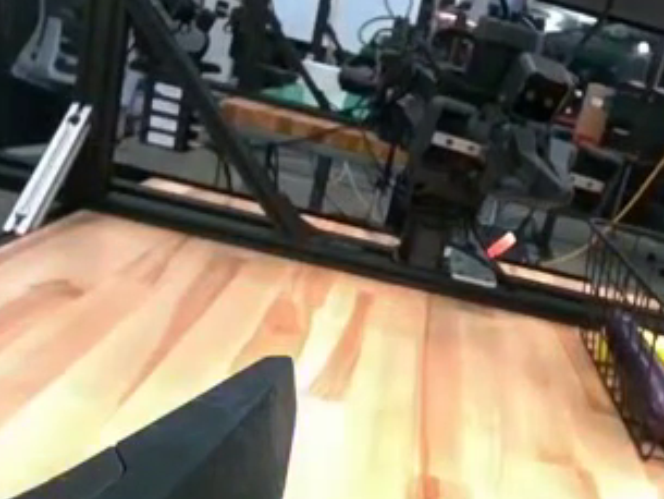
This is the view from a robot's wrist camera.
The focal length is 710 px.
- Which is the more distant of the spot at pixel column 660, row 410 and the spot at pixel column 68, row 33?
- The spot at pixel column 68, row 33
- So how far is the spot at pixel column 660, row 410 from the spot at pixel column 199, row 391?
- ~0.346 meters
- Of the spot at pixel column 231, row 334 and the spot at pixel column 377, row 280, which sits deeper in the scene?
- The spot at pixel column 377, row 280
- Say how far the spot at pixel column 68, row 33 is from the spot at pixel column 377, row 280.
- ~3.471 meters
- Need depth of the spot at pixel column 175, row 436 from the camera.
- ~0.081 meters
